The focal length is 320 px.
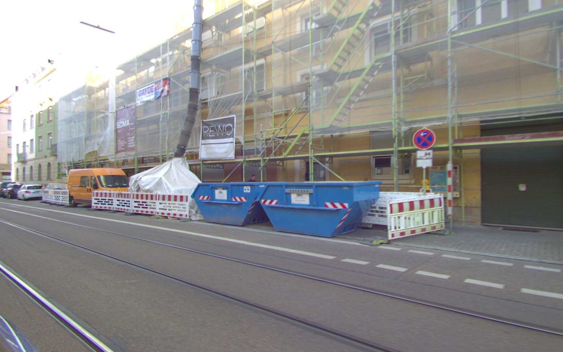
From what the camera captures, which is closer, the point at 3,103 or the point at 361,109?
the point at 361,109

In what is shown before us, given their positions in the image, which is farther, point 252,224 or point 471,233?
point 252,224

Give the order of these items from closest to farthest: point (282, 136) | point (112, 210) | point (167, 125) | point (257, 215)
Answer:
1. point (257, 215)
2. point (282, 136)
3. point (112, 210)
4. point (167, 125)

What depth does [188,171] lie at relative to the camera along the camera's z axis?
612 inches

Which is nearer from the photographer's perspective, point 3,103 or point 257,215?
point 257,215

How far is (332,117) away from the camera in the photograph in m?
11.6

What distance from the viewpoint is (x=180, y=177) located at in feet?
49.7

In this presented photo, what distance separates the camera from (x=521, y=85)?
32.0 feet

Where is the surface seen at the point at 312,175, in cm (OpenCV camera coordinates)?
(142, -3, 1492)

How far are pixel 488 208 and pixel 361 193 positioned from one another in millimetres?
4663

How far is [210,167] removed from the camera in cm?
1894

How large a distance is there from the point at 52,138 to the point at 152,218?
32557 mm

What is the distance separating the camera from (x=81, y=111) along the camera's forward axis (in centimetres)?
2673

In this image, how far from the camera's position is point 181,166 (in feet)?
51.1

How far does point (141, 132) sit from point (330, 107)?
1612cm

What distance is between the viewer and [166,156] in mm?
21843

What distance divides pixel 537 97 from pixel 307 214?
24.1 ft

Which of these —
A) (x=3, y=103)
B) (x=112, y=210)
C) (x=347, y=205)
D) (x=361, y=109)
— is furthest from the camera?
(x=3, y=103)

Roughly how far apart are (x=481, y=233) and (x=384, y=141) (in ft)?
15.2

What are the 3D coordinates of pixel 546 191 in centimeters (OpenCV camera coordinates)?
(755, 42, 949)

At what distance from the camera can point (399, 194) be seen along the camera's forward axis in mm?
10021

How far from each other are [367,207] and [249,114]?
9.21m

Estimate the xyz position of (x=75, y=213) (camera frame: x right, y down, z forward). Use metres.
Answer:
(-10.76, 1.87, 16.48)
